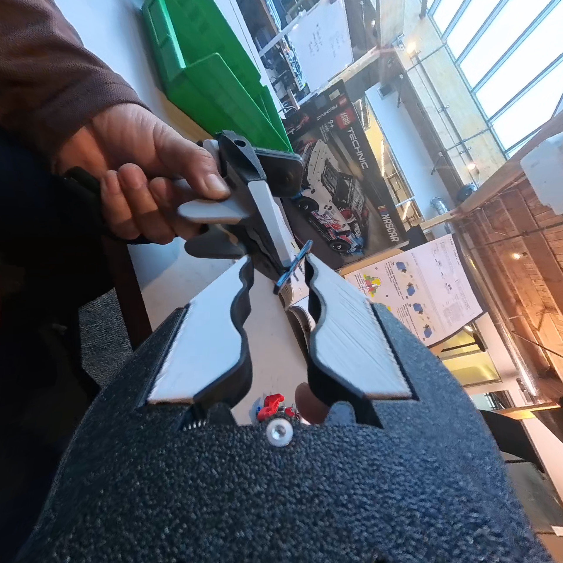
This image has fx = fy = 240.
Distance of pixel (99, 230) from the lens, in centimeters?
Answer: The distance from the camera to pixel (99, 230) comes out to 16.9 cm.
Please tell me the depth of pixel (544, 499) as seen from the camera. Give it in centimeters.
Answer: Measured from the camera, pixel (544, 499) is 463.2 cm away.
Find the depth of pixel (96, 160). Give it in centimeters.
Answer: Pixel (96, 160) is at a depth of 16.7 cm.
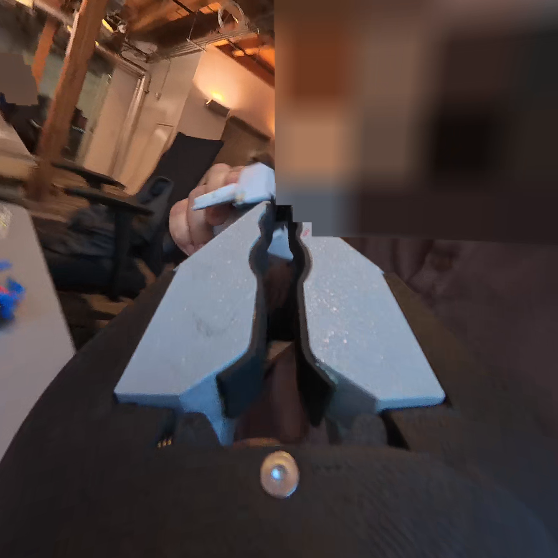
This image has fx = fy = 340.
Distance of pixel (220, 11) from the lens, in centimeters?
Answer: The distance from the camera to pixel (220, 11) comes out to 396.1 cm.
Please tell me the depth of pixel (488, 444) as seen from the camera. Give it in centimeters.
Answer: Measured from the camera, pixel (488, 444) is 6.0 cm away.
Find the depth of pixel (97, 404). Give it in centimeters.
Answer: Pixel (97, 404) is at a depth of 6.7 cm.
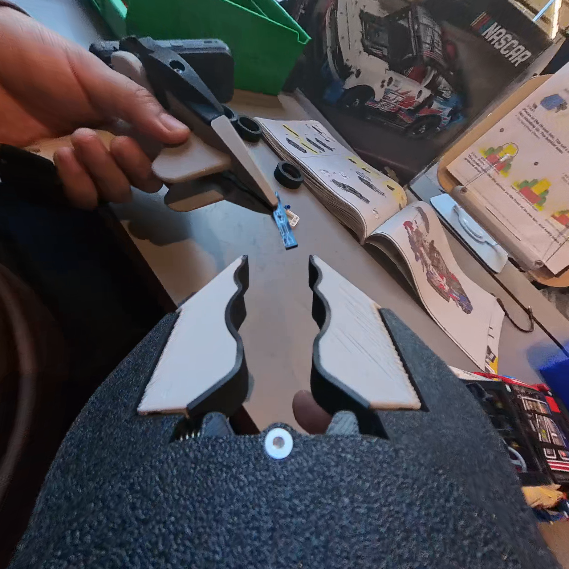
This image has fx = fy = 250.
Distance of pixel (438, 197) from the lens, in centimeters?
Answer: The distance from the camera to pixel (438, 197) comes out to 63.3 cm.
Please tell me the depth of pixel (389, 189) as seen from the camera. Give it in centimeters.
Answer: Measured from the camera, pixel (389, 189) is 43.6 cm away.
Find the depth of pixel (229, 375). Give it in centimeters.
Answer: Pixel (229, 375) is at a depth of 6.9 cm.
